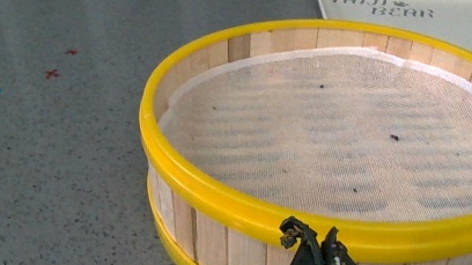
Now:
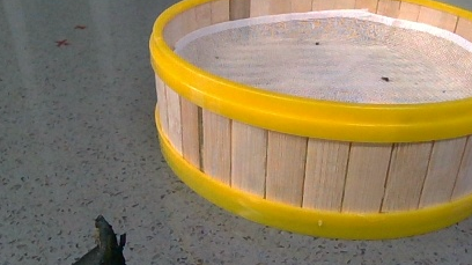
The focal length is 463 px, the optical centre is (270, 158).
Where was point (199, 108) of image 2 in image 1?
[192, 208]
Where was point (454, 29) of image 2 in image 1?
[469, 77]
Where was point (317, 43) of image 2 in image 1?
[322, 85]
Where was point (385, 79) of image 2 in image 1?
[395, 137]
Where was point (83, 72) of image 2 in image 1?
[74, 113]
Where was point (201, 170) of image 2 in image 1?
[196, 262]
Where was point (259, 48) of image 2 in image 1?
[260, 92]
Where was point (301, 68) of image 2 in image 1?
[304, 122]
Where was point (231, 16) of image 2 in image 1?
[230, 58]
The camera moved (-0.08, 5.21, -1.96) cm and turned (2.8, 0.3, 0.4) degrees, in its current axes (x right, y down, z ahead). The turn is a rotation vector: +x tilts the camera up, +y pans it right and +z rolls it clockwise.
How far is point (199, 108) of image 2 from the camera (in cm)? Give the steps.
In image 1: (192, 208)
Lens distortion: small
With the camera's turn undone = (192, 208) rotated by (-2.8, -0.3, -0.4) degrees = (189, 232)
Parallax in y = 232 - 108 = 124 px
Pixels from centre = 232 - 158 = 74 px
Depth = (focal length * move down - pixels from centre * move ahead) / parallax = (463 * 5.21 - 74 * (-1.96)) / 124 = (2412.23 - (-145.04)) / 124 = 2557.27 / 124 = 20.6 cm
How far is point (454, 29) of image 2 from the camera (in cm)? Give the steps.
In image 1: (469, 77)
Lens distortion: small
With the camera's turn undone = (469, 77) rotated by (-2.8, -0.3, -0.4) degrees = (464, 99)
Parallax in y = 99 - 29 = 70 px
Pixels from centre = 99 - 158 = -59 px
Depth = (focal length * move down - pixels from centre * move ahead) / parallax = (463 * 5.21 - (-59) * (-1.96)) / 70 = (2412.23 - 115.64) / 70 = 2296.59 / 70 = 32.8 cm
